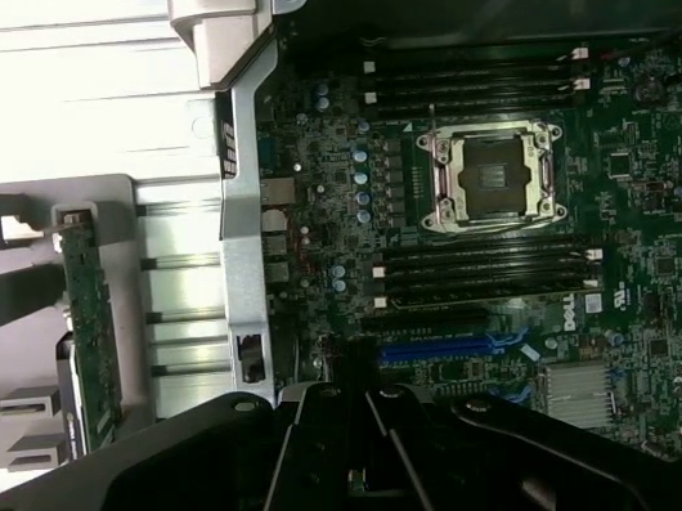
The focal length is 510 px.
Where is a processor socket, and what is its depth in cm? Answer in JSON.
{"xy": [492, 166], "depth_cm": 35.0}
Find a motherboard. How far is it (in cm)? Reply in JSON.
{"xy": [478, 207], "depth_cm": 35.1}
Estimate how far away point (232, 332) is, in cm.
20.4
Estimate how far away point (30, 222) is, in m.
0.362
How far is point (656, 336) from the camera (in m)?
0.359
